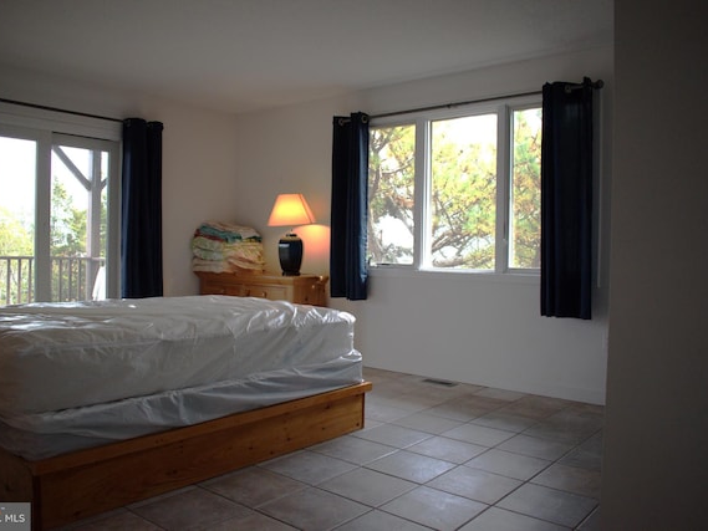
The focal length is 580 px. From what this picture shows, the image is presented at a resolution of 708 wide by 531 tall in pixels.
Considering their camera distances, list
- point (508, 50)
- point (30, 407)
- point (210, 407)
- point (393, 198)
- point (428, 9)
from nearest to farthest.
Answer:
point (30, 407) → point (210, 407) → point (428, 9) → point (508, 50) → point (393, 198)

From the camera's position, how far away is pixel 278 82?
4.98 metres

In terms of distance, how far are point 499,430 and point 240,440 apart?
61.7 inches

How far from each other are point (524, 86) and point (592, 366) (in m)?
2.07

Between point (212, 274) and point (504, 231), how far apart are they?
9.42 ft

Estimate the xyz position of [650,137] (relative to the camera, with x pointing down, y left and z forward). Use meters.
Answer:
(-0.34, -0.78, 1.56)

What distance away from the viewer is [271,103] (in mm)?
5703

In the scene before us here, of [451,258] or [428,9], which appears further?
[451,258]

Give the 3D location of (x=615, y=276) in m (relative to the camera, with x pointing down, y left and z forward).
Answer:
(0.03, -0.71, 1.61)

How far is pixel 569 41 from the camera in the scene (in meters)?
3.96

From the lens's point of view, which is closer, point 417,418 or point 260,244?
point 417,418

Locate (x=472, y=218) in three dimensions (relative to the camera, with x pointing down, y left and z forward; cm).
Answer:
(-38, -94, 468)

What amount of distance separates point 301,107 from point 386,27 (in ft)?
6.71

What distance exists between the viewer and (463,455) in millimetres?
3002

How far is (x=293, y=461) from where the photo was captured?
9.27 ft

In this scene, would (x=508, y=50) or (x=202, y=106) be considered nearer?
(x=508, y=50)

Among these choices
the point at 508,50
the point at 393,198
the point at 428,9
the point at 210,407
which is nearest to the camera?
the point at 210,407

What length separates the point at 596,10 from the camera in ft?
11.2

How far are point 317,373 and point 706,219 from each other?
201 cm

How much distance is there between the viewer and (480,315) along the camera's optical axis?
14.9 feet

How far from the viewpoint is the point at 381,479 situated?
265cm

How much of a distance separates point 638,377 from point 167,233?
4.84 m

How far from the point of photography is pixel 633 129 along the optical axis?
158 centimetres
